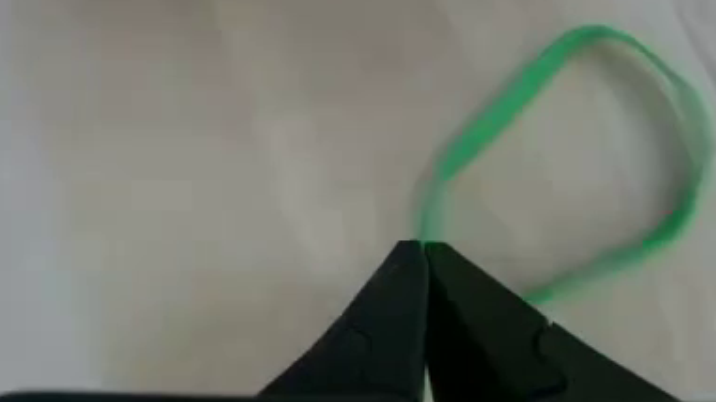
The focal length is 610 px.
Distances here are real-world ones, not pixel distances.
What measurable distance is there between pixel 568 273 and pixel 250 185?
0.067 meters

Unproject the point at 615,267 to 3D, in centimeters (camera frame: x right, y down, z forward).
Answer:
(5.1, 1.3, 12.2)

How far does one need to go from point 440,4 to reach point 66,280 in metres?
0.099

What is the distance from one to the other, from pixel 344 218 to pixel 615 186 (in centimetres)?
5.5

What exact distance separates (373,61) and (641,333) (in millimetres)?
77

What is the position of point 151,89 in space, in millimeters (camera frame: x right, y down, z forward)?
(-45, -24, 131)

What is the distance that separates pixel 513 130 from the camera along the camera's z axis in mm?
126

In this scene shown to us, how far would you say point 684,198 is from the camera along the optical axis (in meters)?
0.123

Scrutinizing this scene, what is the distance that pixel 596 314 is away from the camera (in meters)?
0.121

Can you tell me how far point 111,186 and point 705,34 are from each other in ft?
0.426

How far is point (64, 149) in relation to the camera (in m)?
0.130

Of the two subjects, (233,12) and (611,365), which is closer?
(611,365)

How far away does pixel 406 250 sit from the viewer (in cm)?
10.2

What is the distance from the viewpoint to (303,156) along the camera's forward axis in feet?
0.418

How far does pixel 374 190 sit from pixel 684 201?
0.062m

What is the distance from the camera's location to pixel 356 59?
0.129m

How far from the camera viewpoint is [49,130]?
5.15 inches

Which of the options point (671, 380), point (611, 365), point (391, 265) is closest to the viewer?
point (611, 365)

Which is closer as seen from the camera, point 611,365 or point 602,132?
point 611,365

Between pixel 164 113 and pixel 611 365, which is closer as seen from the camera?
pixel 611 365

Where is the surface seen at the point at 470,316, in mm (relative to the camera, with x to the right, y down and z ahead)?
(14, 14, 77)

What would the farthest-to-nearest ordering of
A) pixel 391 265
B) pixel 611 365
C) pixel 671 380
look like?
pixel 671 380, pixel 391 265, pixel 611 365

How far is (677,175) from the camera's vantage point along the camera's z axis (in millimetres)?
124
